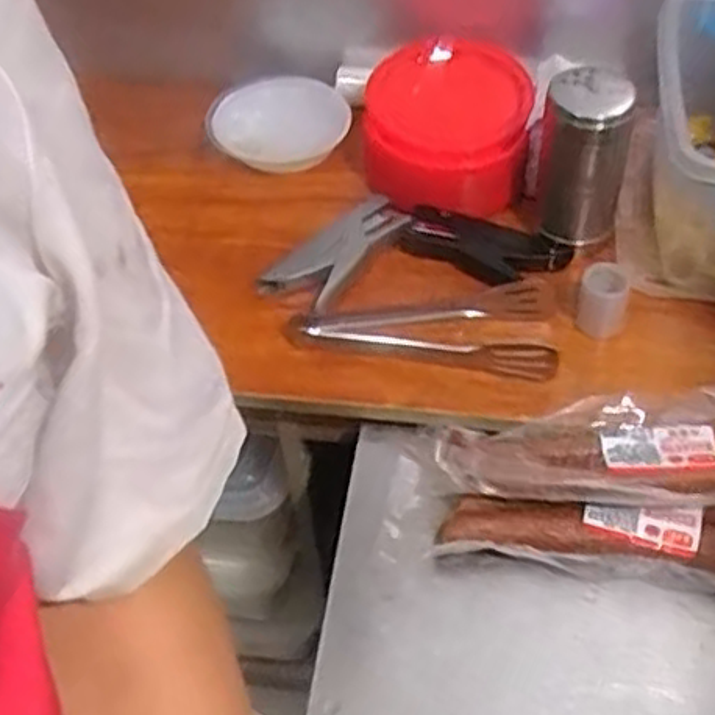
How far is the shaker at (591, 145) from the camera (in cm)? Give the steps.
Endpoints: (599, 66), (563, 242)
Real size ≈ 15.1 cm
Size in pixels = √((599 - 563)² + (242 - 66)²) = 180 px
Focal length ≈ 920 px
Depth = focal length × real size / size in pixels = 920 × 15.1 / 180 = 77.2 cm
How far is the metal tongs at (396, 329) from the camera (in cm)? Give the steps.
Endpoints: (293, 319), (540, 317)
Real size ≈ 20.5 cm
Size in pixels = √((540 - 293)² + (319 - 317)²) = 247 px
Depth = focal length × real size / size in pixels = 920 × 20.5 / 247 = 76.4 cm
